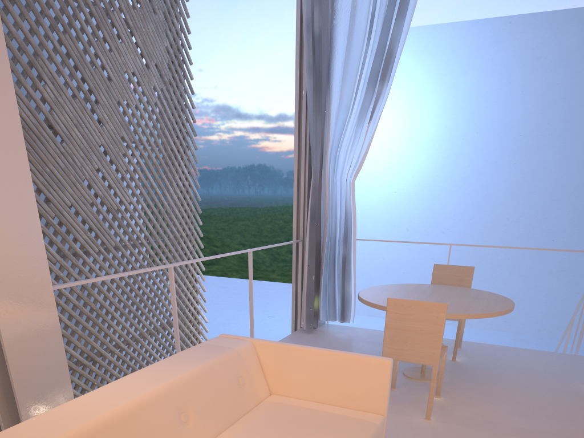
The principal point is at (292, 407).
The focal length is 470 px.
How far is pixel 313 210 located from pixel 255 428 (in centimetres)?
165

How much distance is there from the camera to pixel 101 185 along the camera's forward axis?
11.1ft

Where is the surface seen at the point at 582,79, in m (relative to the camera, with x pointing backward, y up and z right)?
(-6.49, 4.54, 4.02)

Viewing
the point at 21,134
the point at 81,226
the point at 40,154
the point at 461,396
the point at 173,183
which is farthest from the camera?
the point at 173,183

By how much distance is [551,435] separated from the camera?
5.09ft

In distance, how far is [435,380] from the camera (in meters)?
1.58

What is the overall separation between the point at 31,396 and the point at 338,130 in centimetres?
197

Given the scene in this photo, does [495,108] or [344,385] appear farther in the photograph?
[495,108]

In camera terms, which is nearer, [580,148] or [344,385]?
[344,385]

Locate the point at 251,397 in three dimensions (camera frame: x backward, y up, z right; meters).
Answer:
(-1.23, 0.03, -0.11)

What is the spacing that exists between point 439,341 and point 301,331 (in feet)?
4.09

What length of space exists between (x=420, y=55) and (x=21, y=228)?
830cm

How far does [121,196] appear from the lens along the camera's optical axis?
358cm

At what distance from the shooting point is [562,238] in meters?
7.26

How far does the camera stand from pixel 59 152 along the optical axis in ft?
9.78

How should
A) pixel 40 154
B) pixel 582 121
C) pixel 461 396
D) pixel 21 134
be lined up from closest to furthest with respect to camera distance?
1. pixel 21 134
2. pixel 461 396
3. pixel 40 154
4. pixel 582 121

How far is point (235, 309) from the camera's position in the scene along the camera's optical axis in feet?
30.7

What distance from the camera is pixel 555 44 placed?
646cm

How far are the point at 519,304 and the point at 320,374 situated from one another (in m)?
7.76

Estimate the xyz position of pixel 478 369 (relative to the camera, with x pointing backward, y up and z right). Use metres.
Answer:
(-2.13, 0.17, 0.85)

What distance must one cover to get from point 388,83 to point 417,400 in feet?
4.91

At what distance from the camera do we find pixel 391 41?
2.06m

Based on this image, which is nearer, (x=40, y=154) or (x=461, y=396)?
(x=461, y=396)
